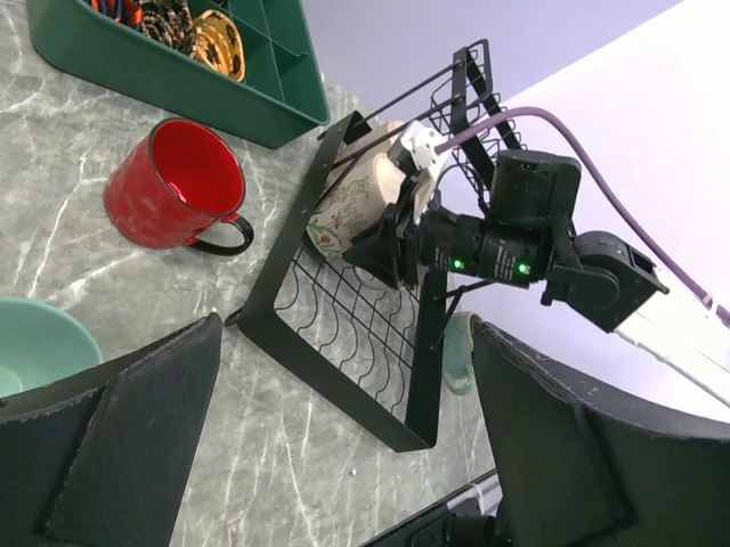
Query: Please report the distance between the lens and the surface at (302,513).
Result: About 433 millimetres.
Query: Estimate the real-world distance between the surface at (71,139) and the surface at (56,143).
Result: approx 13 millimetres
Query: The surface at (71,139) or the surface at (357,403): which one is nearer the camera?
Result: That would be the surface at (71,139).
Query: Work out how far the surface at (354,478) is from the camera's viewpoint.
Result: Estimated at 506 millimetres.
